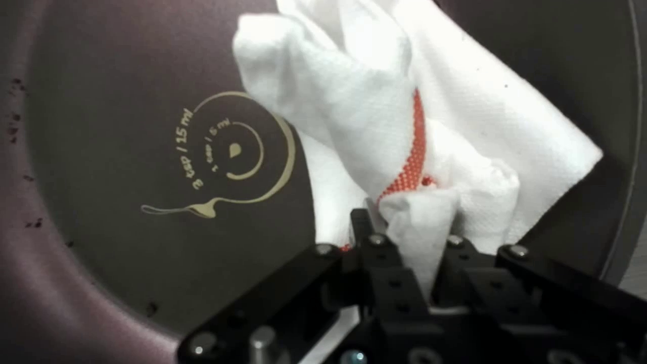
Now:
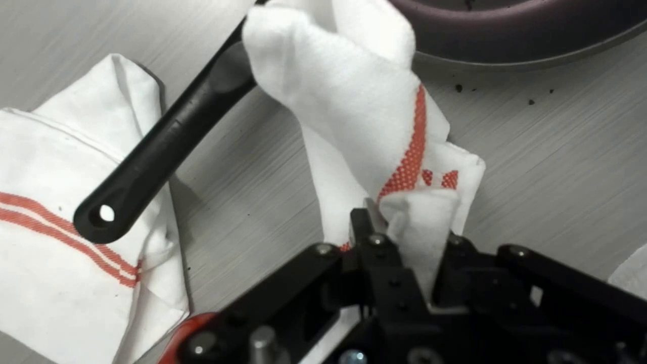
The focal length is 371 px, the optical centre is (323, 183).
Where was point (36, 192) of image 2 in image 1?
out of view
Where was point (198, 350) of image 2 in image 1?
on the gripper
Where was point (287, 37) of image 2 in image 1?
moved
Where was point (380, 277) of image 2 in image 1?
on the gripper
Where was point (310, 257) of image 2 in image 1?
on the gripper
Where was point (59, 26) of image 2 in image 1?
out of view
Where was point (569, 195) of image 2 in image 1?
out of view
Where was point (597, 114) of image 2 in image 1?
out of view
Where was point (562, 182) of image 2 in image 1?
out of view
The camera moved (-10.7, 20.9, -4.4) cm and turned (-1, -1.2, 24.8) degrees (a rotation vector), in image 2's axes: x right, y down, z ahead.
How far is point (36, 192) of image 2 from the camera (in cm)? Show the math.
Match in image 1: out of view, so can't triangulate
Depth by eye: about 28.4 cm
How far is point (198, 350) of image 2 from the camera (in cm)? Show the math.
Match in image 1: it moves with the camera, so can't triangulate
Depth by eye: about 8.1 cm
